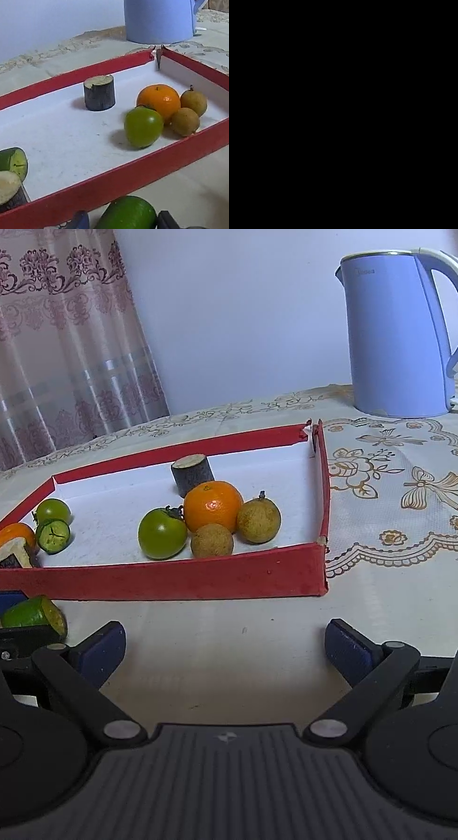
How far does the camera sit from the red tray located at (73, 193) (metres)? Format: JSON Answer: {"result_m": 0.161}
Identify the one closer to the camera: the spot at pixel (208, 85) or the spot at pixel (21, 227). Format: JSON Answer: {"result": "spot at pixel (21, 227)"}
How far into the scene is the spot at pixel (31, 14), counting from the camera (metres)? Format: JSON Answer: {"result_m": 1.017}
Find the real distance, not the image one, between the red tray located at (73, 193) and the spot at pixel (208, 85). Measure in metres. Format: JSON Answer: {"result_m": 0.206}
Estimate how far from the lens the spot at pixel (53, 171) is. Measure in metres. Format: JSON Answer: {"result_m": 0.223}
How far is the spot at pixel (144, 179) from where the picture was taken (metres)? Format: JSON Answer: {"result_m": 0.189}
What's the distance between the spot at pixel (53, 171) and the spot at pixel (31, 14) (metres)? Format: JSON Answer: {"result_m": 0.956}
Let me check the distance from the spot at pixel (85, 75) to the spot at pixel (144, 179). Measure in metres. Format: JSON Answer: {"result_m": 0.184}
